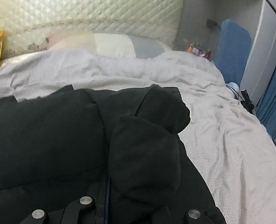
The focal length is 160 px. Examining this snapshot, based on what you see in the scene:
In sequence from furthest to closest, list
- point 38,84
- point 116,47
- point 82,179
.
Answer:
point 116,47 > point 38,84 > point 82,179

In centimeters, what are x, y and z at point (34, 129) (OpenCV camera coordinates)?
(-8.3, 1.2, 10.4)

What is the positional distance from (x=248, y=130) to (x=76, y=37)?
31.31 inches

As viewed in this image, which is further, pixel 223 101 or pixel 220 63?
pixel 220 63

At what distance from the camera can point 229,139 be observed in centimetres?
37.9

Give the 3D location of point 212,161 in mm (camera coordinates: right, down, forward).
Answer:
(171, 104, 306)

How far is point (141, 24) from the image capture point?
91.2 centimetres

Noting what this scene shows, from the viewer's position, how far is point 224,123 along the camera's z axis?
0.42 meters

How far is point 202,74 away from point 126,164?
0.68 m

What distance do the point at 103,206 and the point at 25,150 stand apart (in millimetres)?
77

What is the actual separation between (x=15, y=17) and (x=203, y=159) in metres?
1.10

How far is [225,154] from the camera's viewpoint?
0.33 metres

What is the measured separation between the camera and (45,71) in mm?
409

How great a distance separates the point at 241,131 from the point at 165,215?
478 mm

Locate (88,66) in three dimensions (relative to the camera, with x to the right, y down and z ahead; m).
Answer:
(-0.151, -0.146, 0.457)

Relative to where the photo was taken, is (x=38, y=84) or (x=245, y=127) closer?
(x=38, y=84)

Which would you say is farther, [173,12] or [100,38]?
[173,12]

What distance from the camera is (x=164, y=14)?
0.91 m

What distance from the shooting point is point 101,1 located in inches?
28.95

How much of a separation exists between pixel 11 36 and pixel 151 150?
3.405 ft

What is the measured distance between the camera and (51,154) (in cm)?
9.7

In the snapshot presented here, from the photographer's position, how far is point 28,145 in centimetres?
9.6

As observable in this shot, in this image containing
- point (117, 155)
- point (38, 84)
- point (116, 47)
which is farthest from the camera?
point (116, 47)
